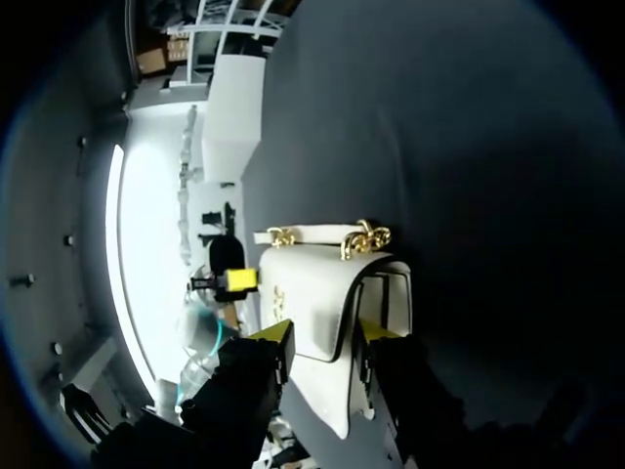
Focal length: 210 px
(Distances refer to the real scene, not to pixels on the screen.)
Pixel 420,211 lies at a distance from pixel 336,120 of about 126 mm.
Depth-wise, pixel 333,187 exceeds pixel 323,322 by 78 mm.
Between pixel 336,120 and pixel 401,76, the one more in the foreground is pixel 401,76.
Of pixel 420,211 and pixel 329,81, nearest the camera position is pixel 420,211.
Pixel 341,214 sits 183 mm from the camera.
